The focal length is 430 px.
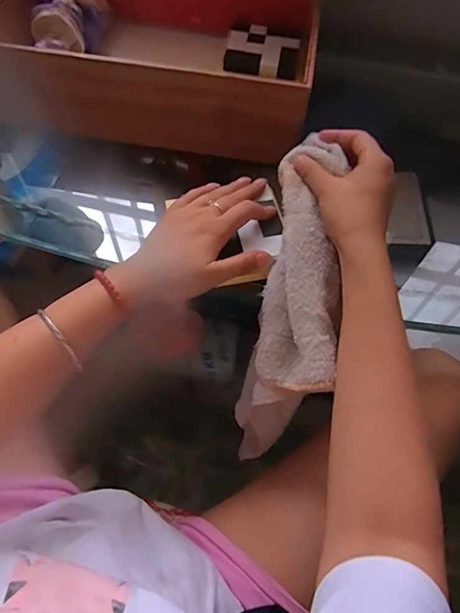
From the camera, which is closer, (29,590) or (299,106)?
(29,590)

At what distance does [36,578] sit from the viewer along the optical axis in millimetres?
327

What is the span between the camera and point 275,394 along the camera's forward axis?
1.292 feet

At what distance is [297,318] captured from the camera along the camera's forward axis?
0.373m

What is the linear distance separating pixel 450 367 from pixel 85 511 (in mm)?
392

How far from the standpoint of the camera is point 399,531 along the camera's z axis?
0.871 ft

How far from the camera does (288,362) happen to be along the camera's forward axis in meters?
0.391

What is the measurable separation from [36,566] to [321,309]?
305mm

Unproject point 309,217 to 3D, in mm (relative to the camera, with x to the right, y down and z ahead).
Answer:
(72, -80, 389)

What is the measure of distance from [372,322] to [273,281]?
9.8 cm

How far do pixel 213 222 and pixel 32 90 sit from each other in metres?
0.265

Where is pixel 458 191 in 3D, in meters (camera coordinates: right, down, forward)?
(0.347, -0.175, 0.656)

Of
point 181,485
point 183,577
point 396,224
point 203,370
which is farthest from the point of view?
point 181,485

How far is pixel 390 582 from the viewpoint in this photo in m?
0.241

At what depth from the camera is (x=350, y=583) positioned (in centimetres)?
24.7

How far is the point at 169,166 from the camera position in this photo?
0.580 m

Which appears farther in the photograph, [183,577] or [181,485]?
[181,485]

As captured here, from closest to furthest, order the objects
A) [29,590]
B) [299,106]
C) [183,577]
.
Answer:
[29,590], [183,577], [299,106]

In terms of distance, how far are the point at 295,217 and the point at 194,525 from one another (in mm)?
345

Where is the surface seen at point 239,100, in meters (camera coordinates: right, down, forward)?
(0.009, -0.216, 0.452)

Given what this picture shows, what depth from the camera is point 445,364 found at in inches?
17.65

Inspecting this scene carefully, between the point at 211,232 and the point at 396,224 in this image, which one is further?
the point at 396,224

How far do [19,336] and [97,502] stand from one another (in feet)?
0.658
